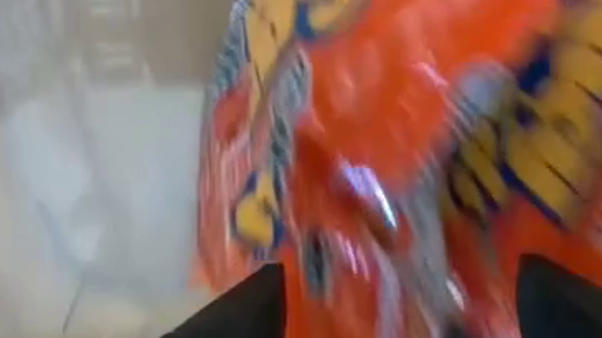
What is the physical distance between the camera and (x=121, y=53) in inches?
6.33

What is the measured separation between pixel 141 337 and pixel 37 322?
0.114ft

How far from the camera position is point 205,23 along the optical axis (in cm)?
16.1

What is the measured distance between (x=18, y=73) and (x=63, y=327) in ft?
0.291

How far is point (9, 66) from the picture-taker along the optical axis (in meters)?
0.158

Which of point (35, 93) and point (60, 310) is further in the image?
point (60, 310)

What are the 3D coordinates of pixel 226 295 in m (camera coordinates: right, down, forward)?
(-0.012, 0.021, 0.088)

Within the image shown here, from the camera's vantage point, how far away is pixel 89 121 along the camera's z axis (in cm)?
16.6

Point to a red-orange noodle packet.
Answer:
(510, 119)

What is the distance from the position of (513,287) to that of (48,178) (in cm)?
13.9

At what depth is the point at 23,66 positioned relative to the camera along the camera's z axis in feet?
0.519

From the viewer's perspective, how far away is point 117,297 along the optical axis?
0.621 ft

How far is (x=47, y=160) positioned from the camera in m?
0.169

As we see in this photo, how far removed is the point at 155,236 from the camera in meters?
0.183

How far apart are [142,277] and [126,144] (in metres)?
0.049

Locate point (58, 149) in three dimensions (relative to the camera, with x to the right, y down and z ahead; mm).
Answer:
(-73, -6, 168)

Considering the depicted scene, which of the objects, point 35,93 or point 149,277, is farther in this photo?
point 149,277
